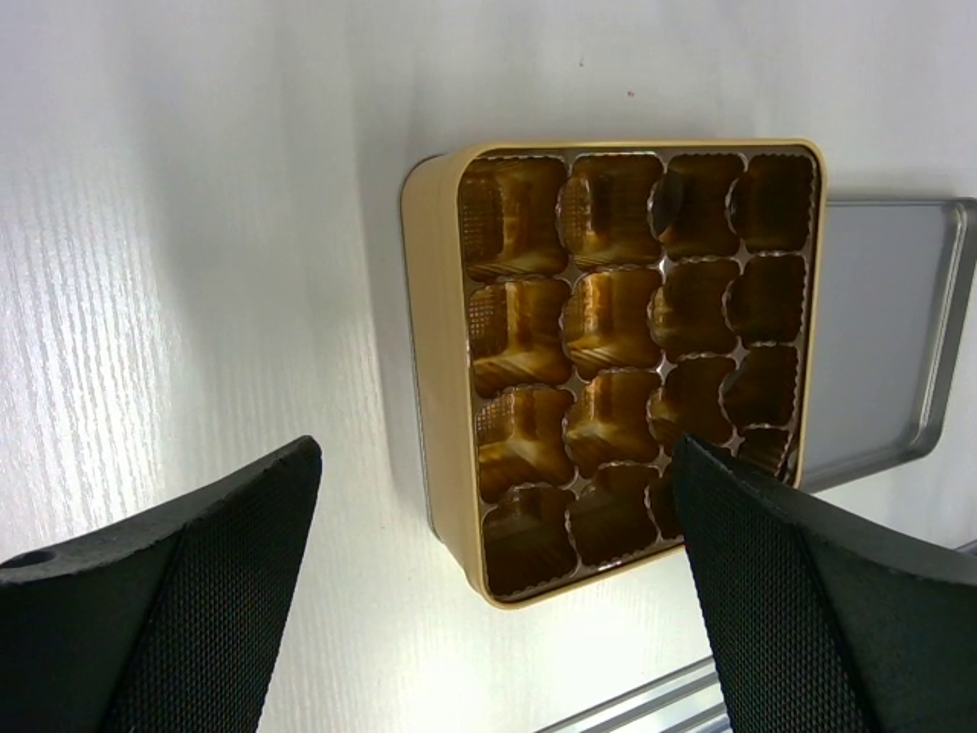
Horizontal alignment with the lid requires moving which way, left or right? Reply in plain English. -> From what I can see, right.
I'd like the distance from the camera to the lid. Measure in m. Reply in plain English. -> The lid sits about 0.411 metres away.
